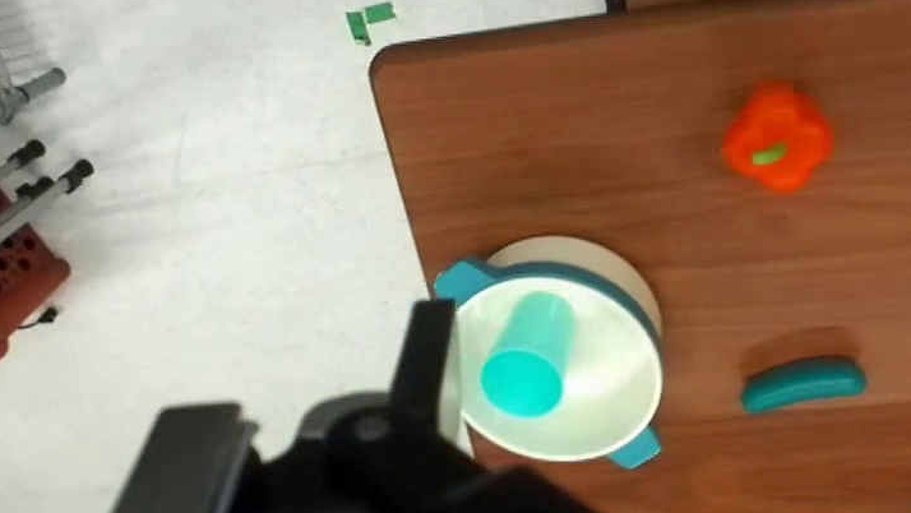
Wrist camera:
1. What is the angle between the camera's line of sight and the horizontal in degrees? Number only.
56
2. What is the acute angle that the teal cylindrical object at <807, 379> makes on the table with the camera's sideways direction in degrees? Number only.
29
